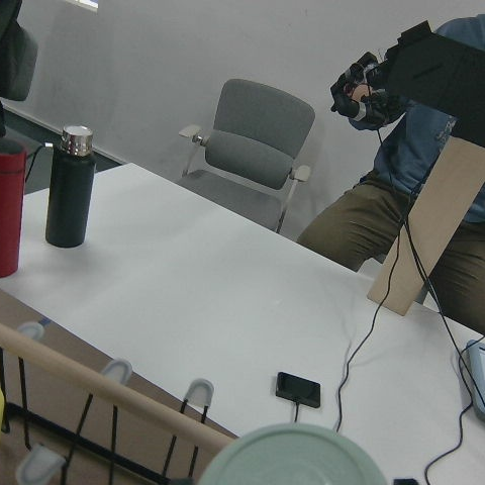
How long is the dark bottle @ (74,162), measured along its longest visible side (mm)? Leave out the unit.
230

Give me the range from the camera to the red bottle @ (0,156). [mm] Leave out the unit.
648

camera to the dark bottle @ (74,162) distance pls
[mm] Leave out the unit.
796

